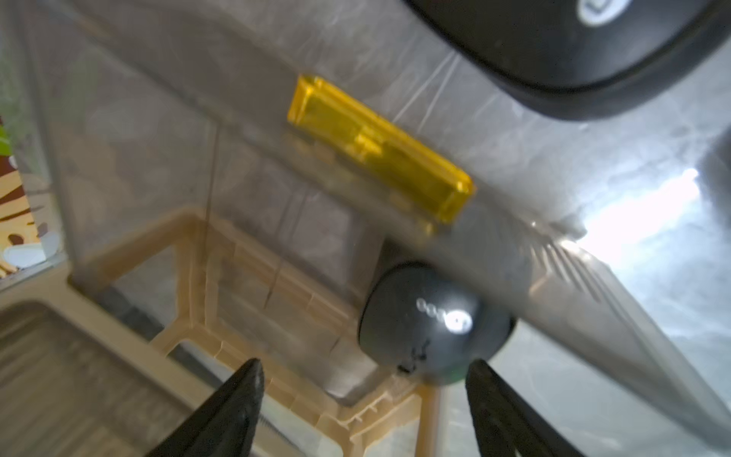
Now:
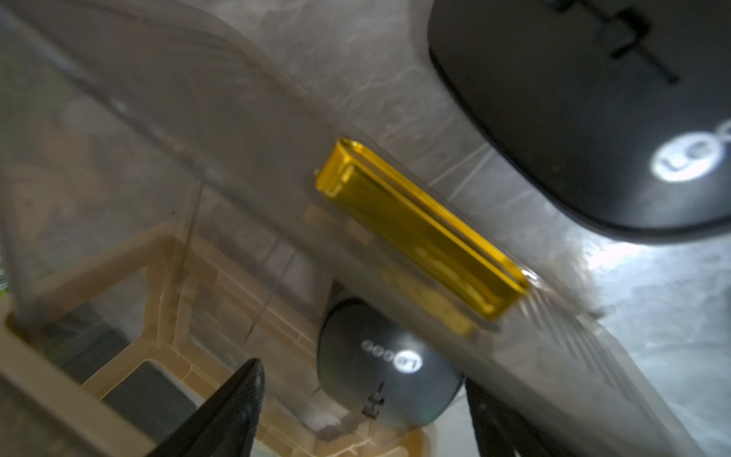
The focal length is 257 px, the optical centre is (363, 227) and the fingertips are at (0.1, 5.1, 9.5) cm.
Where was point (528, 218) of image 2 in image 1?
[498, 124]
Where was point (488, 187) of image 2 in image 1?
[458, 100]
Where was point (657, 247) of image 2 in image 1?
[618, 121]
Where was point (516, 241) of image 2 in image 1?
[489, 152]
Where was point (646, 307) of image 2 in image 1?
[625, 197]
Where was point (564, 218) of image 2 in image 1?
[531, 115]
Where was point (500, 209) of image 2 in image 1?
[470, 121]
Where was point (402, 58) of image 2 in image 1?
out of view
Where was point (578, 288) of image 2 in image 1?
[553, 192]
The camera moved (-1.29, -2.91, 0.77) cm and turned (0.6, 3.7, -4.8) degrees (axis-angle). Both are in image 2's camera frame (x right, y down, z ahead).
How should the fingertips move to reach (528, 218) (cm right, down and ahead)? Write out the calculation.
Same point in image 1: (498, 124)
Lens distortion: small, but non-square pixels can throw off triangulation
Depth by eye ≈ 9.7 cm
Right of the camera = (x − centre x) × depth / focal length = (528 − 363) × 9.7 / 257 = 6.2 cm
Down from the camera = (y − centre y) × depth / focal length = (218 − 227) × 9.7 / 257 = -0.3 cm
From the fingertips = (right, down, depth) − fingertips = (6.2, -0.3, 9.7) − (0.1, 5.1, 9.5) = (6.1, -5.4, 0.2) cm
Is that point where the fingertips would close? no
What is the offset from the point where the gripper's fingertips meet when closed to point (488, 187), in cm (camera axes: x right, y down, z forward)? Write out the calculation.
Same point in image 1: (458, 100)
Lens distortion: small, but non-square pixels can throw off triangulation
Depth by eye ≈ 9.7 cm
Right of the camera = (x − centre x) × depth / focal length = (488 − 363) × 9.7 / 257 = 4.7 cm
Down from the camera = (y − centre y) × depth / focal length = (187 − 227) × 9.7 / 257 = -1.5 cm
From the fingertips = (right, down, depth) − fingertips = (4.7, -1.5, 9.7) − (0.1, 5.1, 9.5) = (4.6, -6.6, 0.2) cm
Is that point where the fingertips would close? no
